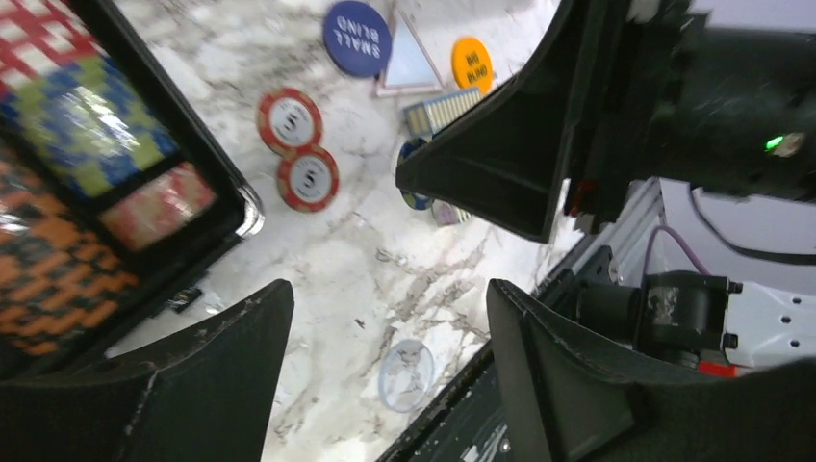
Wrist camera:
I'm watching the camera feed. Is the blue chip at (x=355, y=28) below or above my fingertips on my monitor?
above

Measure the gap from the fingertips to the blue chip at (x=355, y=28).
18.6 cm

